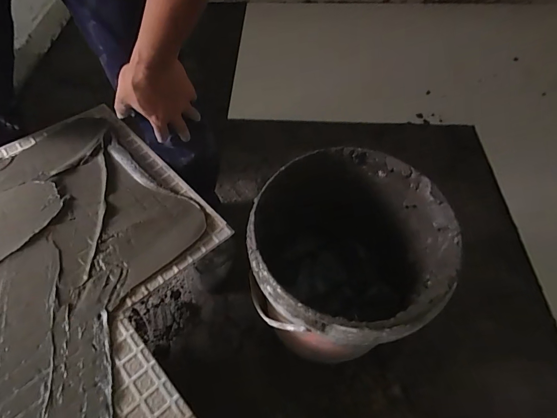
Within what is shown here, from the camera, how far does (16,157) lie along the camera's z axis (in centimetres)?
65.8

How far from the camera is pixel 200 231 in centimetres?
59.8

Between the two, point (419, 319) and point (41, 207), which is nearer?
point (419, 319)

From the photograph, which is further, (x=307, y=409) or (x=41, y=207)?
(x=307, y=409)

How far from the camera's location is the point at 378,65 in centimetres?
173.0

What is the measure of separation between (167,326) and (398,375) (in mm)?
515

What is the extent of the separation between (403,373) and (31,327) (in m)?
0.69

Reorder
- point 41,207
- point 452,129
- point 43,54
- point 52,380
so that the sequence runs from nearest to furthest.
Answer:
point 52,380, point 41,207, point 452,129, point 43,54

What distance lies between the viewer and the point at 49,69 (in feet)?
4.49

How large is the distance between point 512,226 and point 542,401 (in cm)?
43.0

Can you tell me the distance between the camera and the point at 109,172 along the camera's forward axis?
0.65 meters

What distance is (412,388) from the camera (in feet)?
2.40

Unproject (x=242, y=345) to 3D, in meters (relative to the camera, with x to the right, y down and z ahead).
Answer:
(-0.082, 0.302, 0.770)

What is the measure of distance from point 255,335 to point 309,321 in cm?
34.9

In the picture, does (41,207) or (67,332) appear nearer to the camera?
(67,332)

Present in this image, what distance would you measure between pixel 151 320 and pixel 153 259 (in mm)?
315

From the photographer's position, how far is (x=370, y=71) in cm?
174.8

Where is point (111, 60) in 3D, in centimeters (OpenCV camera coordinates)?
(-24.5, -21.7, 49.5)

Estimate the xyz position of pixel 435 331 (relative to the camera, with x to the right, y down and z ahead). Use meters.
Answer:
(0.332, 0.262, 0.776)

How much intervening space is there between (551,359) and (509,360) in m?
0.08

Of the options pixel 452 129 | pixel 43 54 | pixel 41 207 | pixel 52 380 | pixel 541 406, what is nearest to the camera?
pixel 52 380

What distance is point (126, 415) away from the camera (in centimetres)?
42.5

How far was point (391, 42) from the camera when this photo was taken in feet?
5.59
